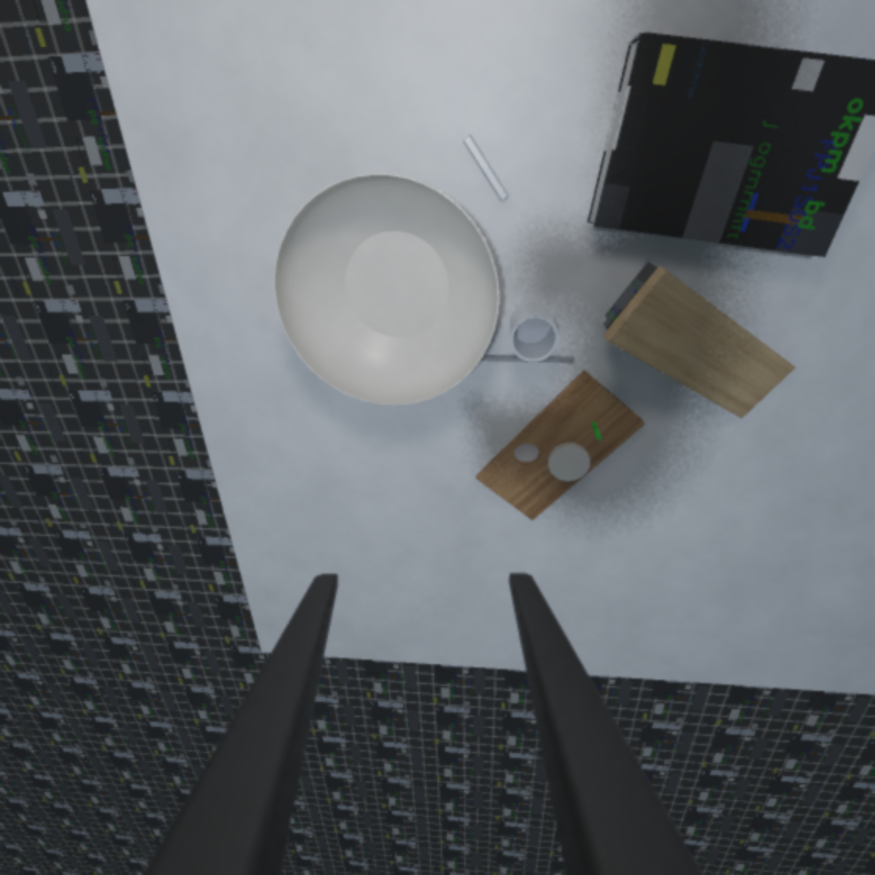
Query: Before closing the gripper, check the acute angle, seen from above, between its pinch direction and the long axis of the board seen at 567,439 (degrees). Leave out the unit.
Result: 52
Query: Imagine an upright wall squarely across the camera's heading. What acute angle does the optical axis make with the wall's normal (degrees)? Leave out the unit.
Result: 62
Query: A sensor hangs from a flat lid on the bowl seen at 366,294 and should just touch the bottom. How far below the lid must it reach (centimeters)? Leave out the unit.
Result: 5
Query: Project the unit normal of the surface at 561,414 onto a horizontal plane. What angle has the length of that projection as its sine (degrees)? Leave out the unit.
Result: 0
